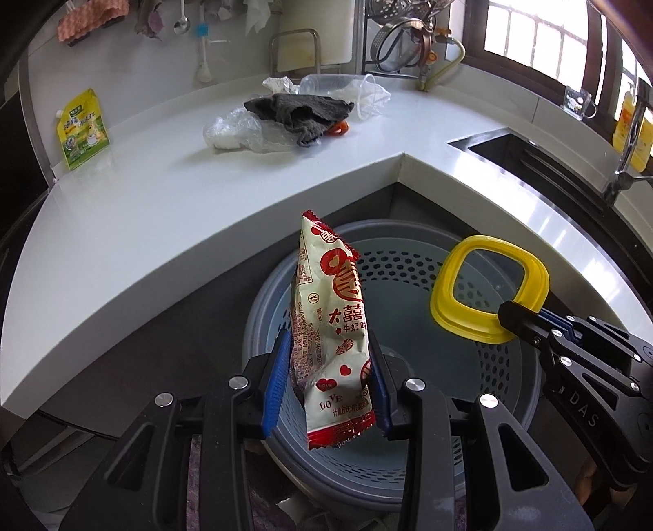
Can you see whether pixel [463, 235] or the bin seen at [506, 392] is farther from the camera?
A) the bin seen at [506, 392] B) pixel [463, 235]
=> B)
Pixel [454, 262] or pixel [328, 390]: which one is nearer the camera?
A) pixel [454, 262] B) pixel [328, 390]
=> B)
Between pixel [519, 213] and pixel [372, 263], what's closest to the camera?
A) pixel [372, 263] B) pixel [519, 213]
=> B)
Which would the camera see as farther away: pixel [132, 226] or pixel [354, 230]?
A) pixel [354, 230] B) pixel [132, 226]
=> A)
